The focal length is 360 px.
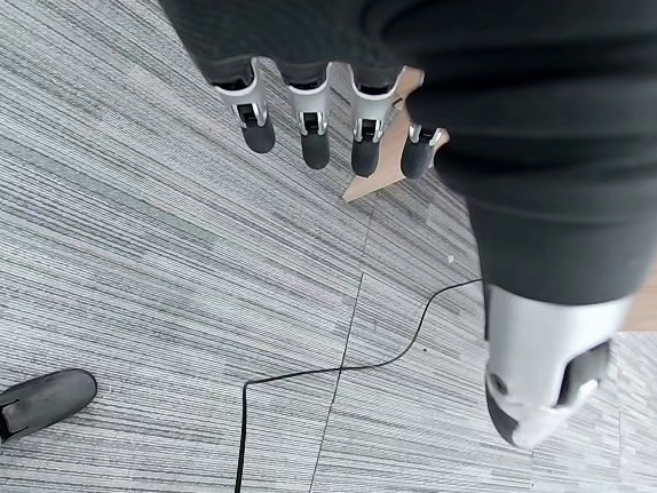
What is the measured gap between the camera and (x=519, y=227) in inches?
2.41

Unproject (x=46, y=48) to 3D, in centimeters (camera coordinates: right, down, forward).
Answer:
(-43.7, -30.7, 58.8)

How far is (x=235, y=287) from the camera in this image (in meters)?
0.70

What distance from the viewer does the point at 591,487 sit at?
149.1 centimetres

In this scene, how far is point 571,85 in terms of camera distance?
1.85 inches

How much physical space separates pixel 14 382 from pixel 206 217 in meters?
0.36

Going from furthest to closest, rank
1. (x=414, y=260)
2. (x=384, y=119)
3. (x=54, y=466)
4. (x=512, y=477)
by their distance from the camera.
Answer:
(x=512, y=477) → (x=414, y=260) → (x=54, y=466) → (x=384, y=119)

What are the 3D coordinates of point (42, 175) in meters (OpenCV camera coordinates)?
(-0.425, -0.105, 0.563)

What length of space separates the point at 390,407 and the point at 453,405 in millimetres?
263

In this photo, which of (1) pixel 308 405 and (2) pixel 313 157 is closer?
(2) pixel 313 157

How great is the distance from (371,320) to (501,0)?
878 millimetres

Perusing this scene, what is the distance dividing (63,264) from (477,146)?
25.72 inches

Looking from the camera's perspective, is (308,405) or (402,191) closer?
(308,405)

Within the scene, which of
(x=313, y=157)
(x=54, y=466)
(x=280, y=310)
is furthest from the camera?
(x=280, y=310)

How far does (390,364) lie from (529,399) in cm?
88.1

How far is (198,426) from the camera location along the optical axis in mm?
630

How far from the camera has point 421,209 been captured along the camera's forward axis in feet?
3.59

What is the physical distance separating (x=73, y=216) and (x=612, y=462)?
91.70 inches

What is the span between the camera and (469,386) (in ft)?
3.60

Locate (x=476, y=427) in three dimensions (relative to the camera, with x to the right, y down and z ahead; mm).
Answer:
(453, 552, 1085)

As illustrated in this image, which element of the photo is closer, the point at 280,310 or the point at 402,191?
the point at 280,310

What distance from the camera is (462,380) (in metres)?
1.08

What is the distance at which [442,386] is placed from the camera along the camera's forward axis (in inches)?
40.13
